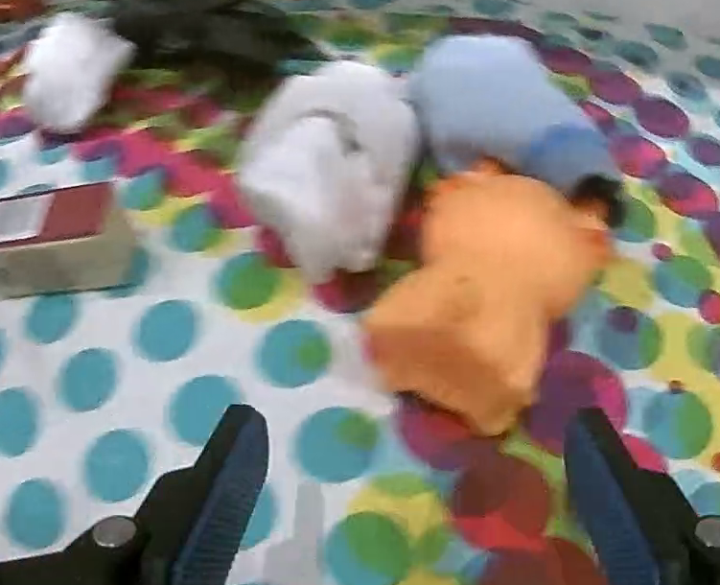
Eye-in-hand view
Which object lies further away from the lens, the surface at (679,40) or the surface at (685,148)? The surface at (679,40)
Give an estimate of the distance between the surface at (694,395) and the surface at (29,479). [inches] 8.5 inches
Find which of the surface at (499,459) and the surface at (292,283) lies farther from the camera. The surface at (292,283)
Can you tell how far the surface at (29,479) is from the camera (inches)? 6.5 inches
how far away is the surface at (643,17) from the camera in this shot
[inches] 11.6 inches
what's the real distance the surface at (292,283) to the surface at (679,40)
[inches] 10.3 inches
